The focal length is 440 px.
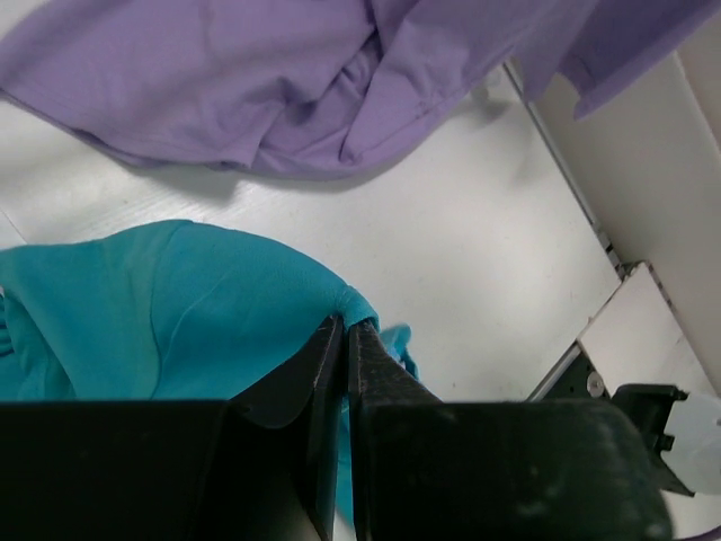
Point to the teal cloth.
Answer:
(169, 304)

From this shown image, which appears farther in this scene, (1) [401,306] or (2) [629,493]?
(1) [401,306]

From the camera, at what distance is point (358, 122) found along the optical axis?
41.9 cm

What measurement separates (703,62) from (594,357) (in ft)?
1.131

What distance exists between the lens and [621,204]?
59.4cm

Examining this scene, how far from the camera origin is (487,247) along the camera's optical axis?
493 millimetres

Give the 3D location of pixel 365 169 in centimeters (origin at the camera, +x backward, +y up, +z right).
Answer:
(-40.1, 9.7, 0.2)

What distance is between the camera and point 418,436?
0.032 m

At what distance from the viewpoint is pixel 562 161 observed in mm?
594

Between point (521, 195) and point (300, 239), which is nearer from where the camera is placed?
point (300, 239)

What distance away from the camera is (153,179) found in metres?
0.342

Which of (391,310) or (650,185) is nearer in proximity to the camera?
(391,310)

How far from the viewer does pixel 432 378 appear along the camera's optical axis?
1.412 feet

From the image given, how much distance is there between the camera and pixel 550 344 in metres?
0.512

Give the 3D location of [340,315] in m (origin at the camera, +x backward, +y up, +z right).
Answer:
(-0.145, -0.013, -0.008)

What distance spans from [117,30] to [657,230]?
2.120ft

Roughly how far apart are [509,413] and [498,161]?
53.6 cm

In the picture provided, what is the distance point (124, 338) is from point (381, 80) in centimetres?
33.6
